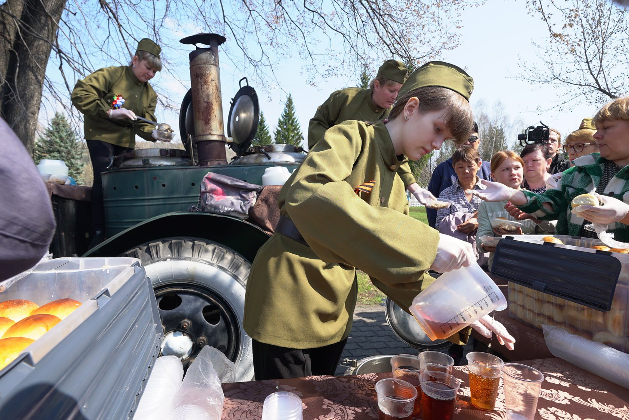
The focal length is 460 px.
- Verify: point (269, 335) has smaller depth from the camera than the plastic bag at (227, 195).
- yes
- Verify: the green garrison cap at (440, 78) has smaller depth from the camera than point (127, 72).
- yes
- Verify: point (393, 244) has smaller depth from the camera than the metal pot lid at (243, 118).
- yes
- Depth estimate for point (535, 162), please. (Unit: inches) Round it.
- 111in
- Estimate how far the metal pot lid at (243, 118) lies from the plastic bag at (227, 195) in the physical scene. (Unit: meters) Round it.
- 0.76m
